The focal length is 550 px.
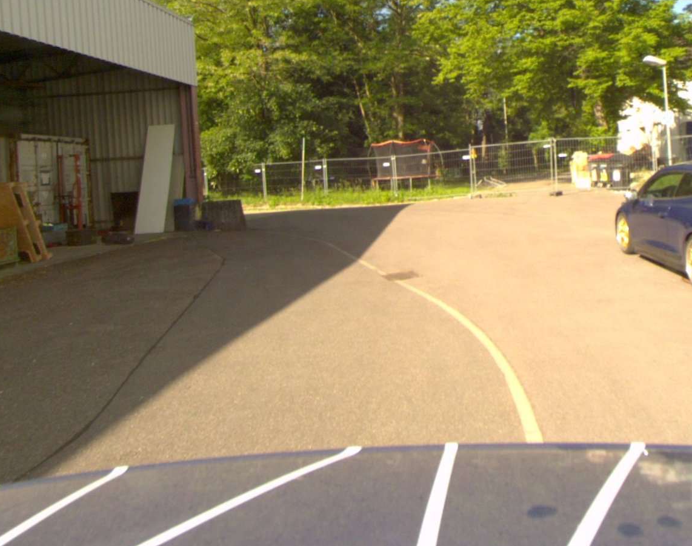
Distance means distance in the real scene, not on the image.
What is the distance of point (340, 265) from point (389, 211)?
8.88 meters

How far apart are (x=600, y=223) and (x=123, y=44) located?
10.9m

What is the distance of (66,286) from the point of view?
9.51 meters

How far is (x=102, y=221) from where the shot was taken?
54.8ft

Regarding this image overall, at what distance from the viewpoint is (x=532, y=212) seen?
524 inches

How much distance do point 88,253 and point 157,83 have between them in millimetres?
5354

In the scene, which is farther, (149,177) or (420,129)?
(420,129)

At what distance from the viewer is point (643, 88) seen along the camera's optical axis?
2278 centimetres

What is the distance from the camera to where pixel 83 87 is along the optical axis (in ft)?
52.9

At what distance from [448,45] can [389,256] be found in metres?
18.9

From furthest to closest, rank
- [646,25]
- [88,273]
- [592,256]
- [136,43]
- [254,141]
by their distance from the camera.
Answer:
1. [254,141]
2. [646,25]
3. [136,43]
4. [88,273]
5. [592,256]

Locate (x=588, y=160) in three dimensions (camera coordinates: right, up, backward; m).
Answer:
(10.97, 4.86, -22.76)

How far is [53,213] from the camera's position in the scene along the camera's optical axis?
15090 millimetres

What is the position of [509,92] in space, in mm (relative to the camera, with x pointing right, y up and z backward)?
(7942, 8539, -24474)

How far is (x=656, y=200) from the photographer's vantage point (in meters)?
6.61

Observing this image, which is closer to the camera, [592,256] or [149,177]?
[592,256]

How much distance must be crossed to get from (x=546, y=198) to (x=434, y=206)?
4.13 meters

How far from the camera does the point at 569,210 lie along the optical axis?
13246mm

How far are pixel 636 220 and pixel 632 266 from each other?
0.63m

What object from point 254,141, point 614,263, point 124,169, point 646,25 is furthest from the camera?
point 254,141

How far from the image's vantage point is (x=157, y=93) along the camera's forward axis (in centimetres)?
1562

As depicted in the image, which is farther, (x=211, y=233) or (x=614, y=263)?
(x=211, y=233)

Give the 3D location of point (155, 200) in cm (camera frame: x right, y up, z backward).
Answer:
(-474, 201, -1561)
